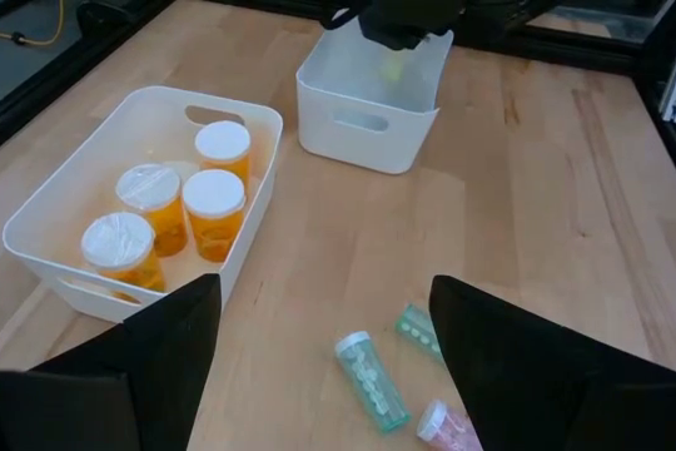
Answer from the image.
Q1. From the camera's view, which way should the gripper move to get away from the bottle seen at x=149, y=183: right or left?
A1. Right

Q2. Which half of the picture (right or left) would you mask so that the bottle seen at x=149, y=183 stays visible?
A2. Right

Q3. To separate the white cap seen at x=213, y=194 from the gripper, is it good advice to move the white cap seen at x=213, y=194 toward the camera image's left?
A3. Yes

